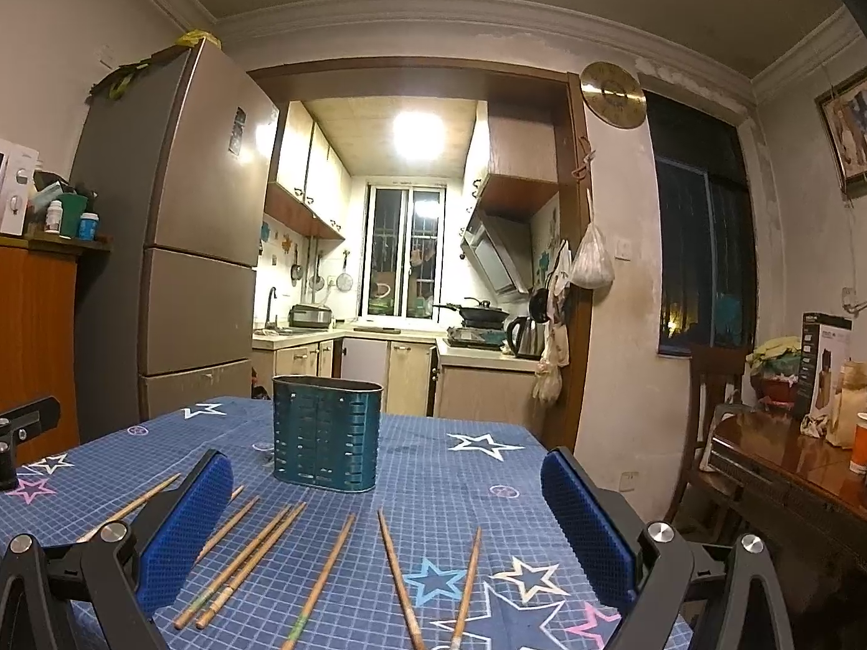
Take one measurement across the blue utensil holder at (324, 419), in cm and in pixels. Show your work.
True span ≈ 14.2 cm
Opposite edges: (274, 429), (378, 438)
Span in the image = √((378 − 274)² + (438 − 429)²) = 104 px
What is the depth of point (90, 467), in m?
0.412
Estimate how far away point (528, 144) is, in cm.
163.4
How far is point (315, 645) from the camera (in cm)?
20.8
